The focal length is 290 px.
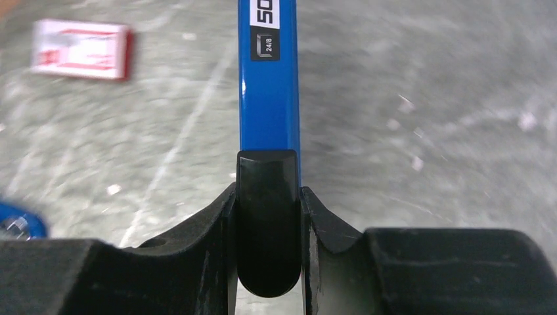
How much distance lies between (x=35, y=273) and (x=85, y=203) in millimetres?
234

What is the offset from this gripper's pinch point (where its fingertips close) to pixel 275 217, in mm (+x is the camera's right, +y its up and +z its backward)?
(2, -7, 31)

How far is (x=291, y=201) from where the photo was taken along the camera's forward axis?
0.119m

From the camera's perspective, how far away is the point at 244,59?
4.90 inches

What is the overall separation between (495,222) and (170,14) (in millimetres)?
275

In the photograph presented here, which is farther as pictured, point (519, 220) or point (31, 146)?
point (31, 146)

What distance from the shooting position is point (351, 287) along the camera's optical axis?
0.049 meters

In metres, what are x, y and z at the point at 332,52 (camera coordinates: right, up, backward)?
(0.034, 0.073, -0.199)

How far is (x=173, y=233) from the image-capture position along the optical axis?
8.4cm

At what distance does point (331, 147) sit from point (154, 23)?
0.162 meters

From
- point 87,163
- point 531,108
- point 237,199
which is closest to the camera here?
point 237,199

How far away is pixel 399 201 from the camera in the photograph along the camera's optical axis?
0.647ft

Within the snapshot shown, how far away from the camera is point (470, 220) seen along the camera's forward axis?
0.192 metres

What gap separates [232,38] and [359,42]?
0.091m

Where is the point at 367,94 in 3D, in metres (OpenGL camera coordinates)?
(0.058, 0.043, -0.198)

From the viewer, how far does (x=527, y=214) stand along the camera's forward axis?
18.8 cm

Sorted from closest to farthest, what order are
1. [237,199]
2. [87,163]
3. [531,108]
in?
[237,199]
[531,108]
[87,163]

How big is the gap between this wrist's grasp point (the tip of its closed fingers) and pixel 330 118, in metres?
0.079

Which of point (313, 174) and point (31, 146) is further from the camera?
point (31, 146)

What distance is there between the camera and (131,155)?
0.716ft

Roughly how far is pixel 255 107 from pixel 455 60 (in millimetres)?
151

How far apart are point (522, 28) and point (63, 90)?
1.100 feet

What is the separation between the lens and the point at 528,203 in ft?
0.617

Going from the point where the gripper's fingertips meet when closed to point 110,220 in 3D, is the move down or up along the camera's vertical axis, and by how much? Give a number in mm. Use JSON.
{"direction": "down", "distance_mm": 32}

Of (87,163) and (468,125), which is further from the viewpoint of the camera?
(87,163)

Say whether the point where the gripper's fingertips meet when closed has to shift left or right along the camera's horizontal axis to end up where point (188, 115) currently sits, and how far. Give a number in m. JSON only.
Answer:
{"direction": "left", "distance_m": 0.066}

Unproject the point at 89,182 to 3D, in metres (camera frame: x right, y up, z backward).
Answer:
(-0.154, -0.021, -0.223)
